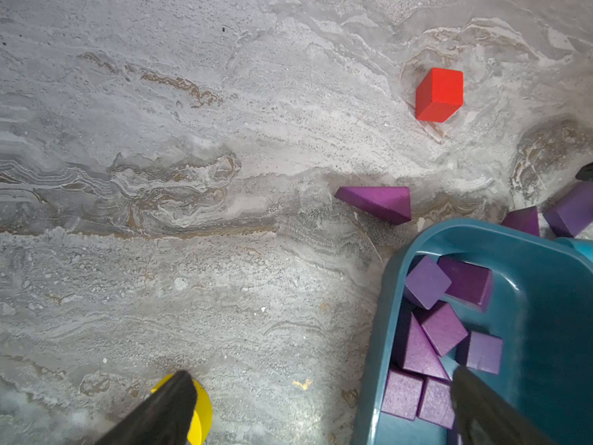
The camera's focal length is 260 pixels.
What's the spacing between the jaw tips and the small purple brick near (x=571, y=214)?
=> 11 in.
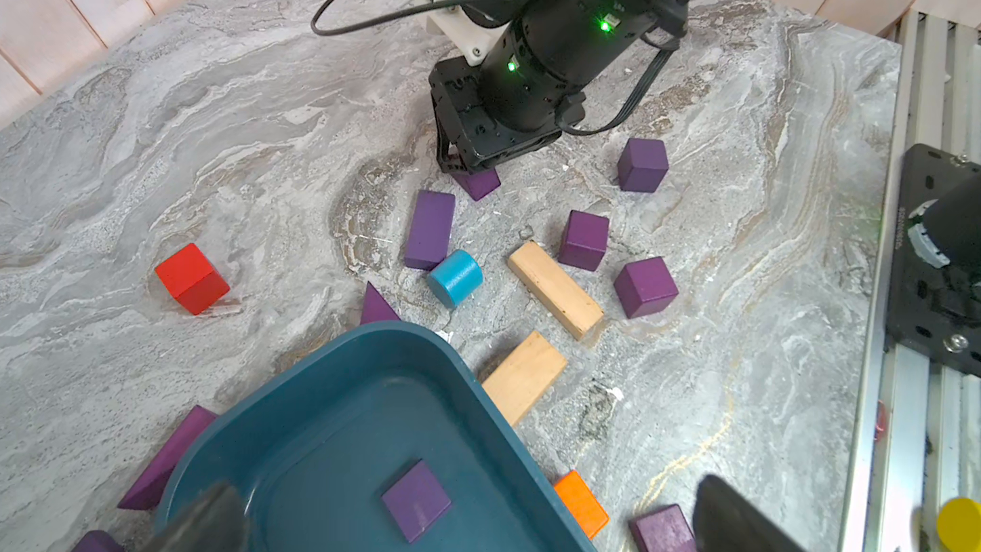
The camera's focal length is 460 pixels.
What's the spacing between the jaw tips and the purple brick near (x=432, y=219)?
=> 11 in.
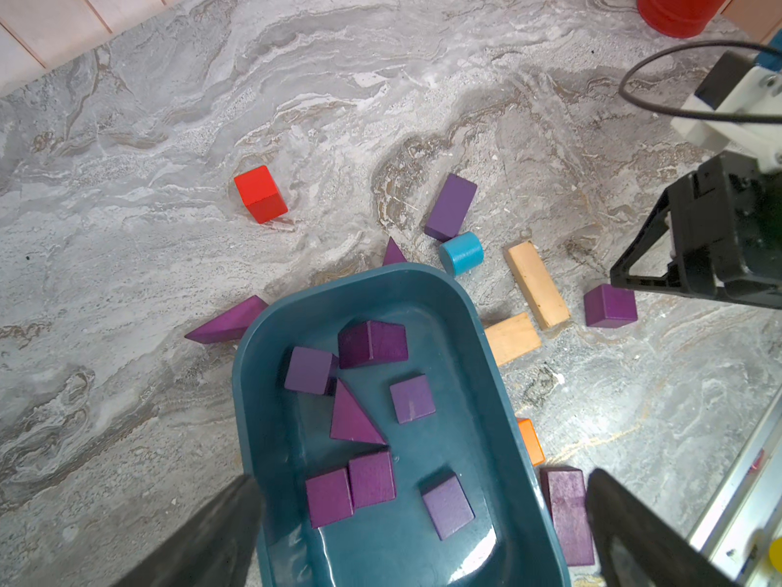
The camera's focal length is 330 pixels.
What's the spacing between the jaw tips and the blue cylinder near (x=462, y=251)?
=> 8 in.
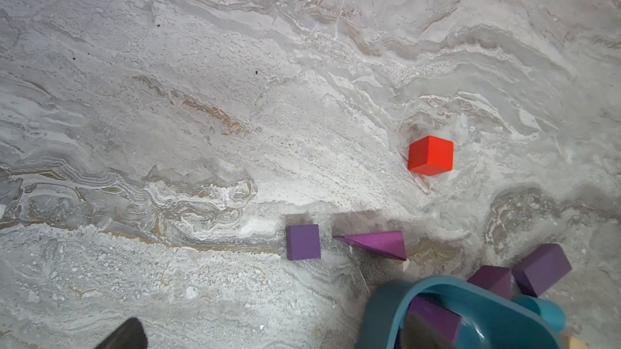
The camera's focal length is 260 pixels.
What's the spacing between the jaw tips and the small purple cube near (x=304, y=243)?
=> 6 in.
